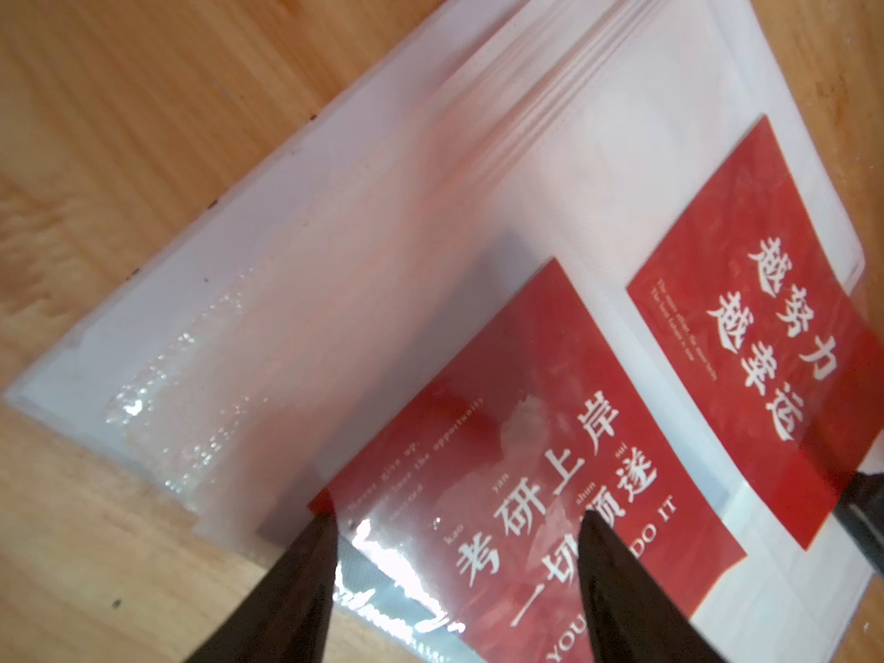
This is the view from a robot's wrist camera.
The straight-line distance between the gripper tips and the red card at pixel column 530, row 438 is 0.04 m.
